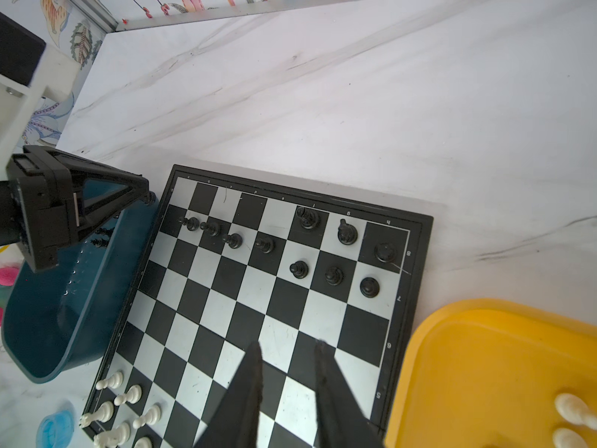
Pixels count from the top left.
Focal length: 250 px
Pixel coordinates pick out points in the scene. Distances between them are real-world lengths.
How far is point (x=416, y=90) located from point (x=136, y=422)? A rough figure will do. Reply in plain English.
The real-world distance between point (x=416, y=90) and point (x=136, y=422) is approximately 42 centimetres.

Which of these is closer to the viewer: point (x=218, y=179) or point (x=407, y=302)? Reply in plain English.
For point (x=218, y=179) versus point (x=407, y=302), closer to the camera is point (x=407, y=302).

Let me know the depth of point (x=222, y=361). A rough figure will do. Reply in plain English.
From the lens, point (x=222, y=361) is about 25 centimetres away.

